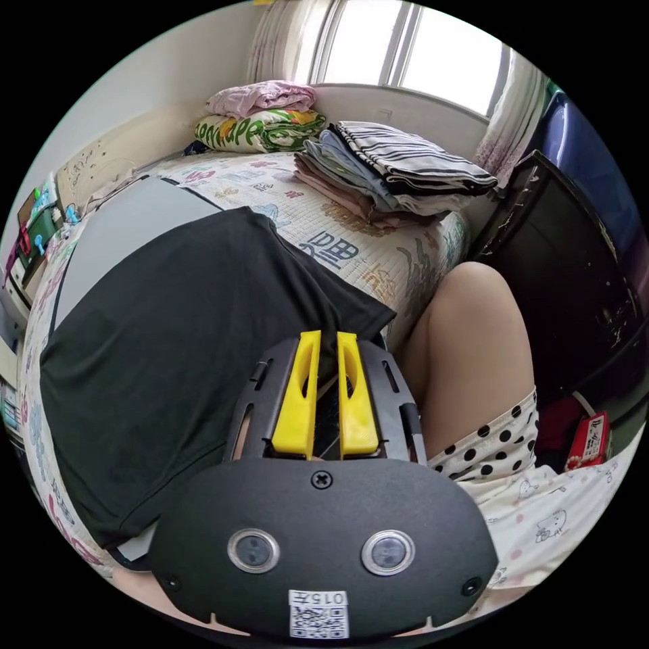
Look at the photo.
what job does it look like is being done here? folding clothes on a bed
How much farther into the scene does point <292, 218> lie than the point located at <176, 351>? 19.8 centimetres
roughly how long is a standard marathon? a marathon is about 42.2 kilometres, or 26.2 miles.
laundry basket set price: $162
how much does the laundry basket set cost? the laundry basket set costs $162.
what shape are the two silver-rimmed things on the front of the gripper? they're round, like little circles.
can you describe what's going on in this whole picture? it's a fisheye view of a bedroom, with a black gripper with yellow fingers in front of a bed. a black and grey garment is spread out on the patterned bedding, and there's a stack of folded clothes and some rolled-up bedding near a bright window. someone's bare knee and some polka dot fabric show on the right.
